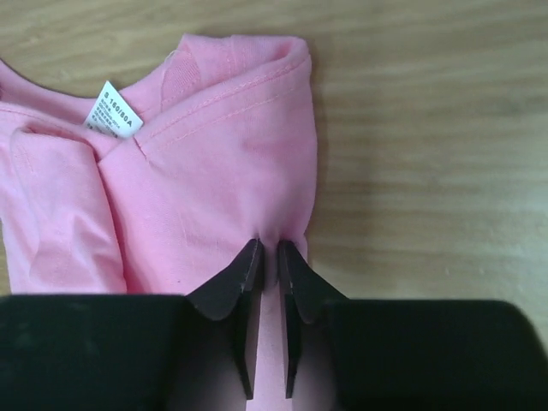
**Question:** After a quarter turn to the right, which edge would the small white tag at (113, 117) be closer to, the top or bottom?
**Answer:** top

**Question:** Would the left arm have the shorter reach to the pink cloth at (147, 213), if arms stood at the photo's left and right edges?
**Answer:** yes

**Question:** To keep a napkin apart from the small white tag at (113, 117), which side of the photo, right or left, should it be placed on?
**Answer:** right

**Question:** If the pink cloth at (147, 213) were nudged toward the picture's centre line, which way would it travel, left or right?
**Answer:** right

